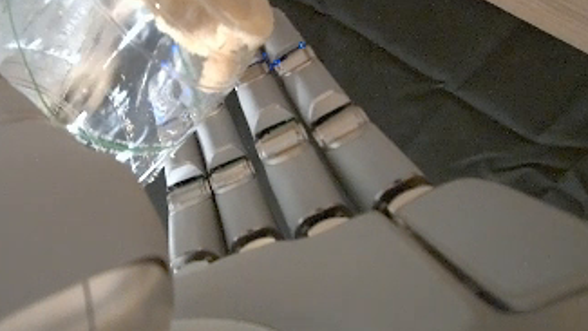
Q: Estimate the camera's range to the spot at (574, 73). I need it in m. Return JSON.
A: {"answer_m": 0.406}
Q: farther from camera: the spot at (527, 122) than the spot at (350, 78)? Return JSON.
A: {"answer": false}
Q: Could you tell me how far apart the spot at (283, 89) and the spot at (444, 29) really are, in m? Return JSON.
A: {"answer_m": 0.387}
